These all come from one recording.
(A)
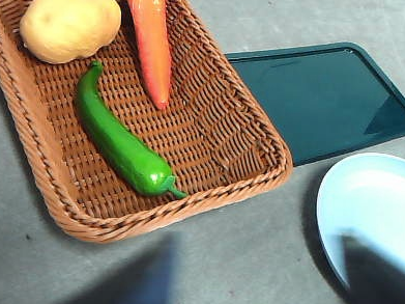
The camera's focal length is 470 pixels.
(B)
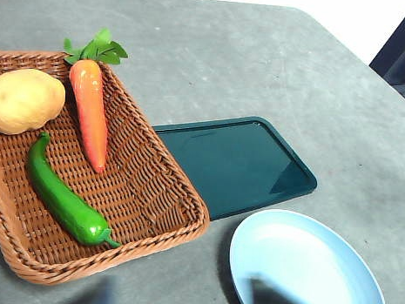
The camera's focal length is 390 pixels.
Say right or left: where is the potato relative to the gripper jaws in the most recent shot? left
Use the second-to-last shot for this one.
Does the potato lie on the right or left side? left
